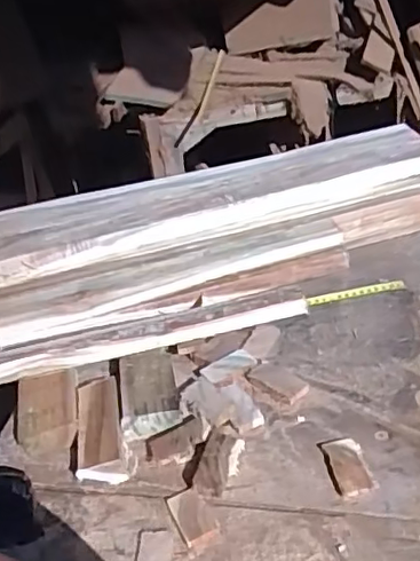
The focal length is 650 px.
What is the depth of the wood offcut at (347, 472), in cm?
59.8
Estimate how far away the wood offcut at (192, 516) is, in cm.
57.0
